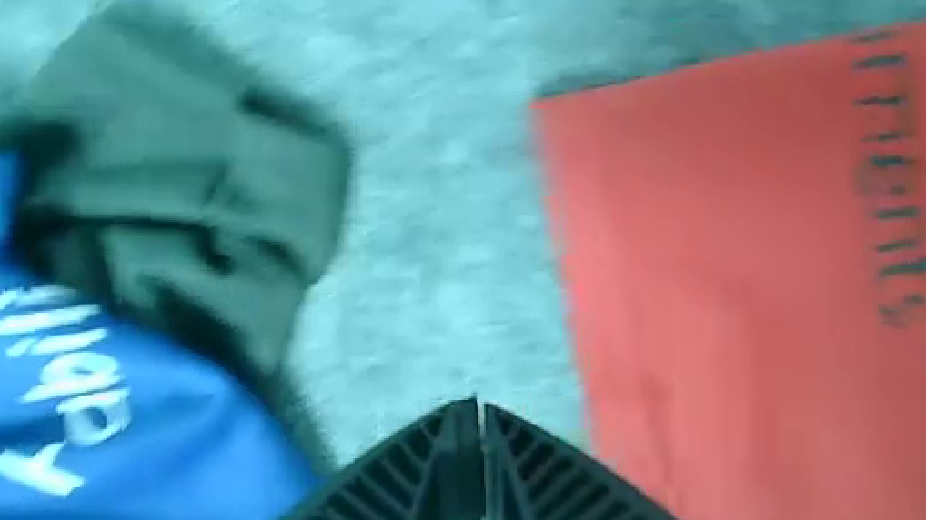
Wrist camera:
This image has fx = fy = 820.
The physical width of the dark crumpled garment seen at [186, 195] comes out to 85 millimeters.
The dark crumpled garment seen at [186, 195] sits 203 millimeters from the camera.
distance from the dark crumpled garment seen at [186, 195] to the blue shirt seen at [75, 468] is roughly 69 millimeters
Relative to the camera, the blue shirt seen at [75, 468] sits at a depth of 194 millimeters.
